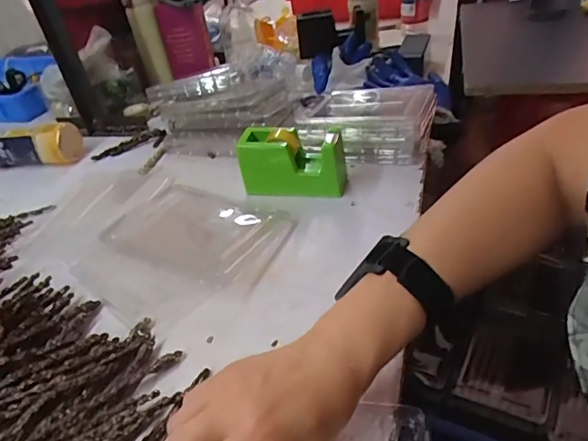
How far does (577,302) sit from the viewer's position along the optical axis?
1.007 feet

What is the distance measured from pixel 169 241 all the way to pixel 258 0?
52.86 inches

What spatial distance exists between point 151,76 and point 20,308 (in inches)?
25.51

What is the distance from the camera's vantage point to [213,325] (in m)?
0.45

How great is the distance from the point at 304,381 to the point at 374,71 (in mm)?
653

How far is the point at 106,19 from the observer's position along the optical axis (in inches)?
37.71

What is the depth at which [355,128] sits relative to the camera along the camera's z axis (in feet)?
2.12

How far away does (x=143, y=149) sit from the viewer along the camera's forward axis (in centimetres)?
78.4

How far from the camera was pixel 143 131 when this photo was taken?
831 millimetres

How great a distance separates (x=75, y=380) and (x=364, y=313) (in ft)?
0.84

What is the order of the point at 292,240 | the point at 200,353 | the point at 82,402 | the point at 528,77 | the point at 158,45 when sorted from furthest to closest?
the point at 528,77
the point at 158,45
the point at 292,240
the point at 200,353
the point at 82,402

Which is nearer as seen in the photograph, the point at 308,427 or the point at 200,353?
the point at 308,427

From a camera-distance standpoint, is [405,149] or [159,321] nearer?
[159,321]

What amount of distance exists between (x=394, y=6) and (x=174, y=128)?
2.222 feet

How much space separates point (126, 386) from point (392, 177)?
15.98 inches

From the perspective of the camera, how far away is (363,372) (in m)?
0.31

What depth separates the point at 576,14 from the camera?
1.08 m

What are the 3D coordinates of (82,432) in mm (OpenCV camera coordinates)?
(-162, 162, 366)

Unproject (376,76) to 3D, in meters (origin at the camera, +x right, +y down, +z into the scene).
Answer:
(0.140, -0.245, 0.815)

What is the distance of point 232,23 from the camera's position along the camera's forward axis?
3.499 ft

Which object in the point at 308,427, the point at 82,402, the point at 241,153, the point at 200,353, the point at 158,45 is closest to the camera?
the point at 308,427

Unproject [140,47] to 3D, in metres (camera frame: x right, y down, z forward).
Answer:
(-0.306, -0.345, 0.954)

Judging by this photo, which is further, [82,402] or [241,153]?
[241,153]
